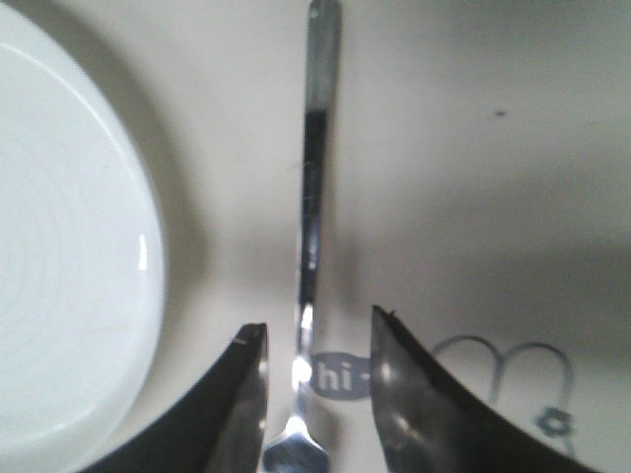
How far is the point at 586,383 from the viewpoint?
0.526 feet

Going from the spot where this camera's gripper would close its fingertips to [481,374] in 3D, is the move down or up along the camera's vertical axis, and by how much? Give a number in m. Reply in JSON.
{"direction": "down", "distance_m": 0.019}

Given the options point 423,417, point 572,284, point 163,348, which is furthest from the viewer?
point 163,348

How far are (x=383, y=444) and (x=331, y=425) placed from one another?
7.7 cm

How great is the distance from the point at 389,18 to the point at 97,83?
0.098m

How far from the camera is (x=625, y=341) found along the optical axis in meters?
0.156

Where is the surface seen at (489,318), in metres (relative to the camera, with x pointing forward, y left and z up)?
(0.161, -0.059, -0.031)

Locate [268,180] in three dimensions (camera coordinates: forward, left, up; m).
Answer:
(0.164, 0.015, 0.015)

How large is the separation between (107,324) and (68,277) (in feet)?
0.076

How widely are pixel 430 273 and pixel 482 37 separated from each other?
0.245 feet

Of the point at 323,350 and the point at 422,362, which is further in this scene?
the point at 323,350

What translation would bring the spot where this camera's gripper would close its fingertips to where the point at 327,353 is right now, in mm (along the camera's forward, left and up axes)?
(55, -2, -13)

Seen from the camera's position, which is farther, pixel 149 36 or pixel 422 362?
pixel 149 36

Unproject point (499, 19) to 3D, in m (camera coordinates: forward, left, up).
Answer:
(0.145, -0.056, 0.061)

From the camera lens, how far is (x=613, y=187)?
149 millimetres

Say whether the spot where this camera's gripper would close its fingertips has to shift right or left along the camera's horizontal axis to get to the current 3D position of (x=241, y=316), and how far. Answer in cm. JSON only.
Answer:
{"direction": "left", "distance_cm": 2.8}

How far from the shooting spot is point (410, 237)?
0.161 meters

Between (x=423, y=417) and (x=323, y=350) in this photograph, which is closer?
(x=423, y=417)

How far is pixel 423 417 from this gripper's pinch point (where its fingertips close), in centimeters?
4.5

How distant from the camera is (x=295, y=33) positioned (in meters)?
0.155

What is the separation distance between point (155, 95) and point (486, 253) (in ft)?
0.398

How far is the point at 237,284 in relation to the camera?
0.171 m

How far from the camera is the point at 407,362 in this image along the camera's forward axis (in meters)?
0.090

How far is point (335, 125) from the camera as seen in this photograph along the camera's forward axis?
0.158 metres

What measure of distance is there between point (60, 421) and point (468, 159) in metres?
0.172

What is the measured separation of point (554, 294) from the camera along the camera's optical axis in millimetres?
157

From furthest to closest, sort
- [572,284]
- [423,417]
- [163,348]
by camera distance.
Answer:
[163,348] → [572,284] → [423,417]
